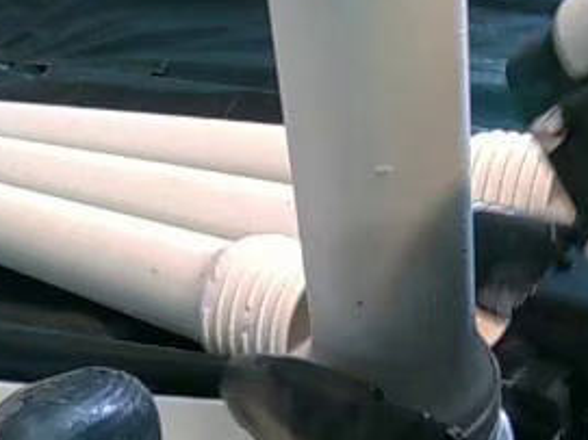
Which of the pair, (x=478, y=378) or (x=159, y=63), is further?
(x=159, y=63)

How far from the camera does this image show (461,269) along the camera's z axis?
185 mm

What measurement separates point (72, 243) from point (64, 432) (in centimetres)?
27.2

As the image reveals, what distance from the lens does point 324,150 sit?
0.587 ft

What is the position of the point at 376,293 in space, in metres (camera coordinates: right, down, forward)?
(0.017, 0.016, 0.184)

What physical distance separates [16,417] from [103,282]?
0.859 feet

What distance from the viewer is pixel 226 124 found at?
0.381 metres

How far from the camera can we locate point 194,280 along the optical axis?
0.997ft

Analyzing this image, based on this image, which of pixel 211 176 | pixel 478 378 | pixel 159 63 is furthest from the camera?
pixel 159 63

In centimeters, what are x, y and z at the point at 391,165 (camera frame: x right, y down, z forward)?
(1.9, -1.0, 17.4)

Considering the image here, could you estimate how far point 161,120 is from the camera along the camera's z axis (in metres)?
0.395

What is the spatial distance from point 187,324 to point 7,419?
0.232 m

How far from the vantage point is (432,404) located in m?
0.190

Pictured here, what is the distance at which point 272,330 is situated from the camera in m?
0.277

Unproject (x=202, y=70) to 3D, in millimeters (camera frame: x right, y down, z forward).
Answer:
(-52, -84, 519)

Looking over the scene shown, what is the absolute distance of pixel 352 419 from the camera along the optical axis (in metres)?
0.175

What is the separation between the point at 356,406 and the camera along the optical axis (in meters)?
0.177

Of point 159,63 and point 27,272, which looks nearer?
point 27,272

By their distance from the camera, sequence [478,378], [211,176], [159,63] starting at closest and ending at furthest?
[478,378] → [211,176] → [159,63]

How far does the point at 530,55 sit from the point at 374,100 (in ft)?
0.103

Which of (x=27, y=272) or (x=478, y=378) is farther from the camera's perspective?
(x=27, y=272)

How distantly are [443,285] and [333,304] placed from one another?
0.024 metres

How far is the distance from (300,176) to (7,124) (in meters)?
0.290
